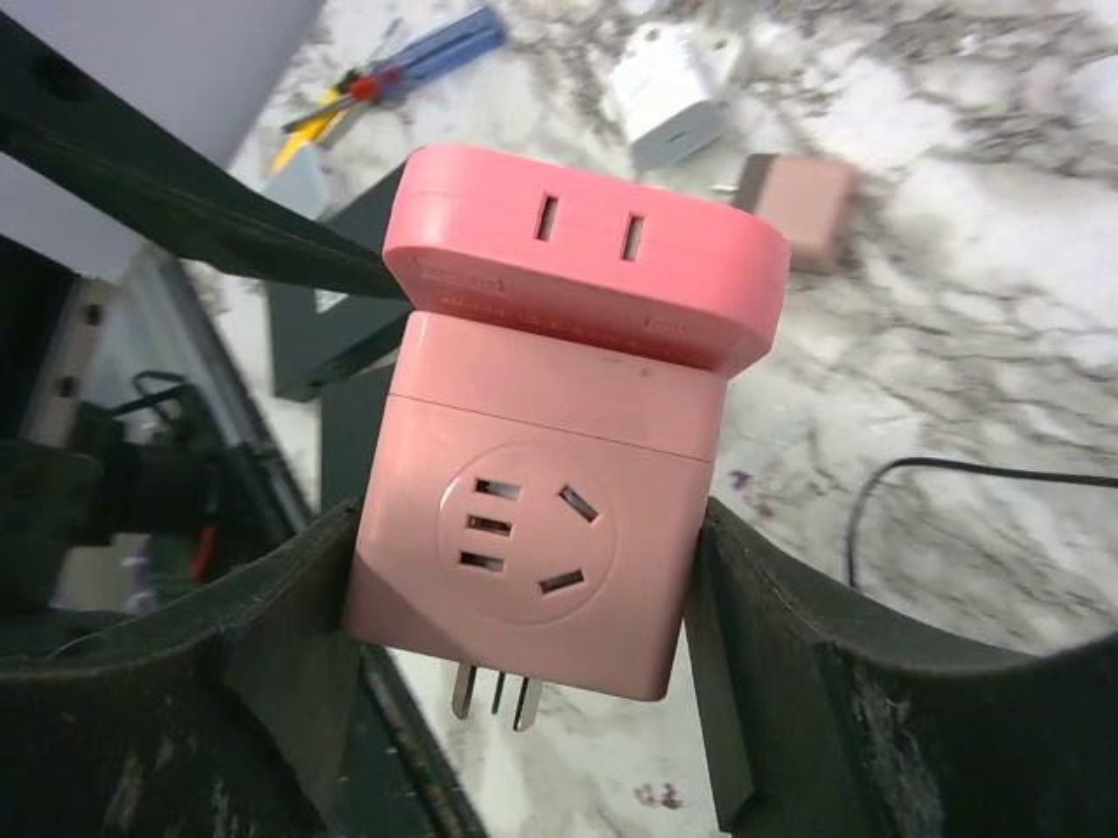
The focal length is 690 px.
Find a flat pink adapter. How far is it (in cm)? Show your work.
Position in the image: (586, 255)
Edge pixels: (391, 217), (782, 303)
Size in pixels = √((782 - 391)² + (303 - 217)²) = 400 px
True size ≈ 6.0 cm
Depth = focal length × true size / size in pixels = 690 × 6.0 / 400 = 10.3 cm
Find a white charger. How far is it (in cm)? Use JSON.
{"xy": [673, 88], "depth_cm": 29.3}
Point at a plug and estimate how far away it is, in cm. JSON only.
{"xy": [523, 522], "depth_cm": 11.6}
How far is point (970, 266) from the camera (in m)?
0.257
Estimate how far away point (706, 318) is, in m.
0.100
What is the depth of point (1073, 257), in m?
0.239
